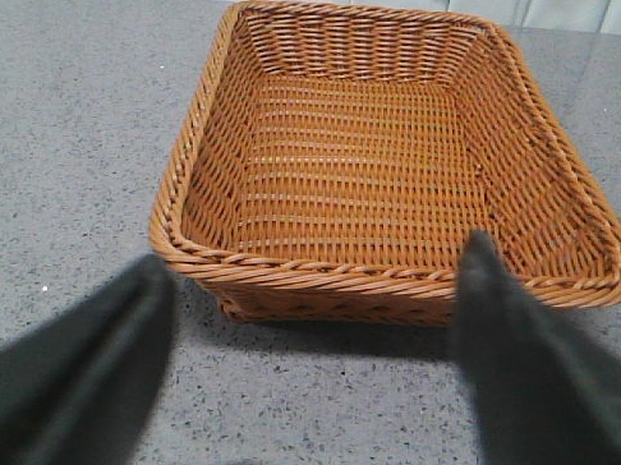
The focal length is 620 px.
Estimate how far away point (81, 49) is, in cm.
59.7
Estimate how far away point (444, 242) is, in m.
0.40
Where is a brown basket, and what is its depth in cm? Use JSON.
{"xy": [355, 136], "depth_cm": 49.5}
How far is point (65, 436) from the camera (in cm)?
7.8
